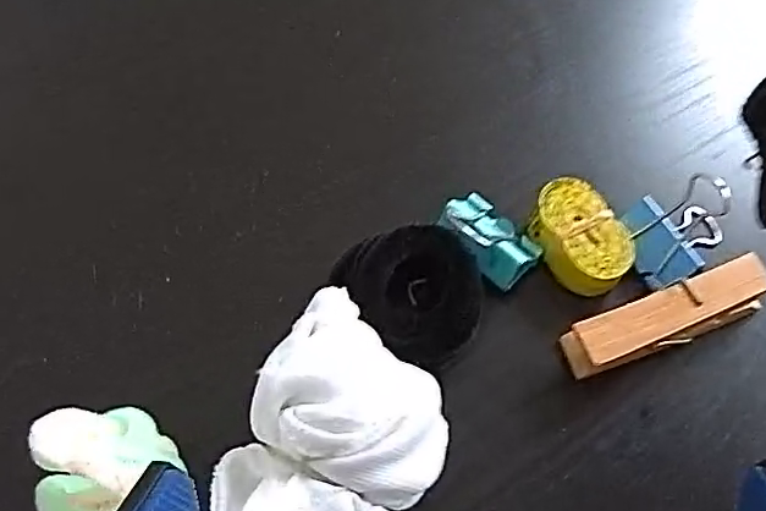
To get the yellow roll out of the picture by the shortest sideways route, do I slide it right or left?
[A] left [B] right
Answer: B
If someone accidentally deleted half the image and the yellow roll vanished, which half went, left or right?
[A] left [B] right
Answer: B
